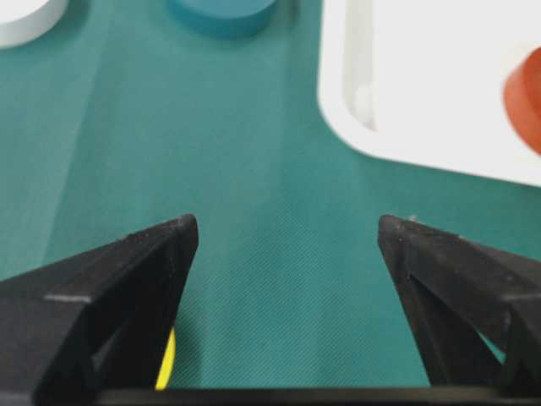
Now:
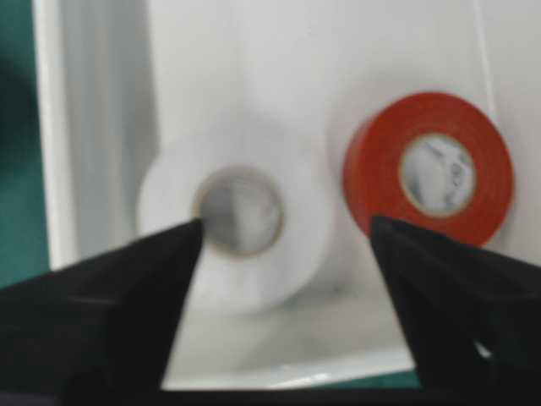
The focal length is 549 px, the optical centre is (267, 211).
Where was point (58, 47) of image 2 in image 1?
out of view
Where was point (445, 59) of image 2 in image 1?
out of view
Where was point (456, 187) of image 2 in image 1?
out of view
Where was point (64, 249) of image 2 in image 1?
[337, 42]
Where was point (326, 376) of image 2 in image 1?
[507, 170]
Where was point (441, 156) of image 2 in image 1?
out of view
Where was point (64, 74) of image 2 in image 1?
out of view
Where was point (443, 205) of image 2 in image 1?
out of view
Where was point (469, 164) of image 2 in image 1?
out of view
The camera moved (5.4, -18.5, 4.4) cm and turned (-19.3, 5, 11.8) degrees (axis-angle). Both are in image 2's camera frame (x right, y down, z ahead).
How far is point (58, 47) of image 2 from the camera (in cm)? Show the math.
Same point in image 1: out of view, so can't triangulate
Depth ≈ 19.2 cm
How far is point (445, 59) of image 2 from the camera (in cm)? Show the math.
Same point in image 1: out of view, so can't triangulate
Depth ≈ 26.8 cm
